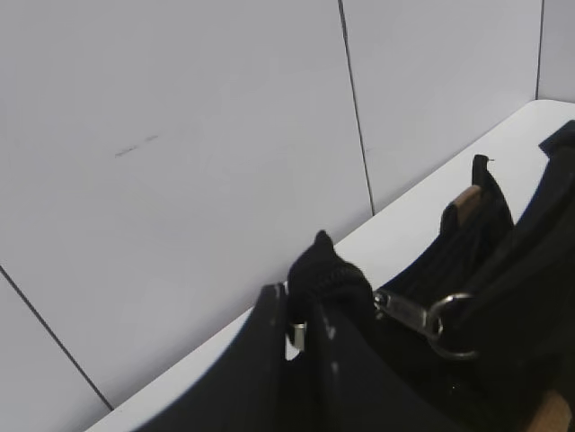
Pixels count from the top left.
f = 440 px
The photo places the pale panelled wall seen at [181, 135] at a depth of 42 centimetres.
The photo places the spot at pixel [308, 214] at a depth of 55 centimetres.
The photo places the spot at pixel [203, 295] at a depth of 49 centimetres.
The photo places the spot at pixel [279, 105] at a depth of 47 centimetres.
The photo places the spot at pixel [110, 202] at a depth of 40 centimetres.
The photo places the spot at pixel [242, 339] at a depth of 9 centimetres.
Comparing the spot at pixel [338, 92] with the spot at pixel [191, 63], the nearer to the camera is the spot at pixel [191, 63].
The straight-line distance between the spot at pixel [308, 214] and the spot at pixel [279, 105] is 15 centimetres.
